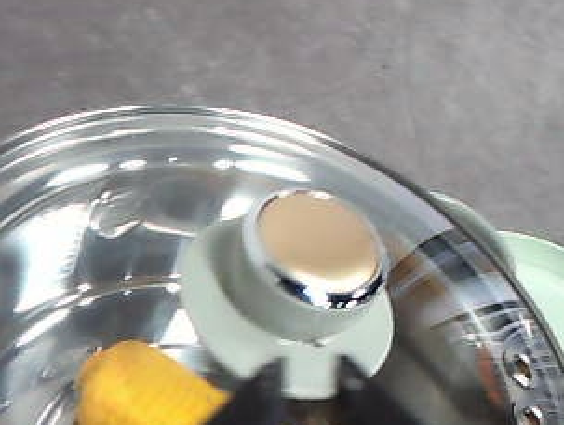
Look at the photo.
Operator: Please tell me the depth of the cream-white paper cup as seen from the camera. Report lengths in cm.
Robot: No cream-white paper cup visible
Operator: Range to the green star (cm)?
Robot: Green star not visible
Operator: Where in the image do you see the lid, and how far from the camera (in cm)?
Robot: (315, 258), 24.7 centimeters
Operator: Give the pixel coordinates of the corn.
Robot: (140, 403)
